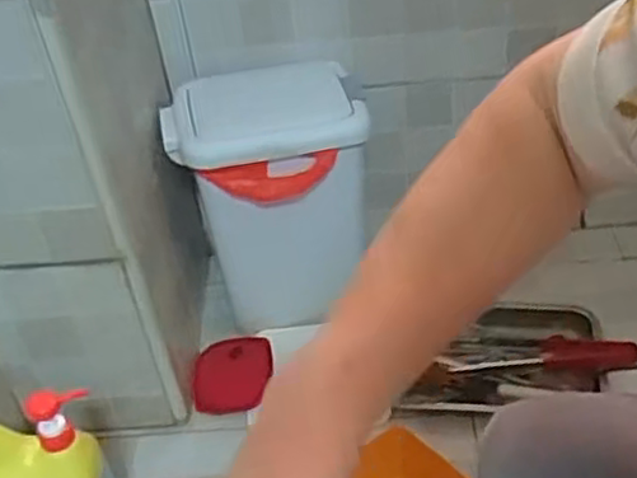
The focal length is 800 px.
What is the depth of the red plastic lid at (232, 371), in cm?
113.0
